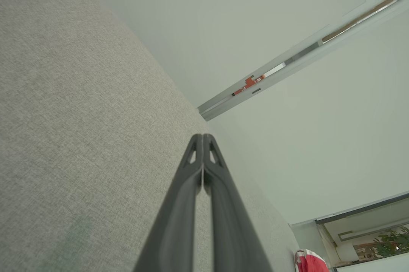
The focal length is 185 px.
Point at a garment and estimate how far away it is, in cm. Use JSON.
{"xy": [311, 261], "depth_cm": 46.8}
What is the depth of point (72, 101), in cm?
18.2
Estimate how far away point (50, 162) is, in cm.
14.4
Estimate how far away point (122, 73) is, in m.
0.266
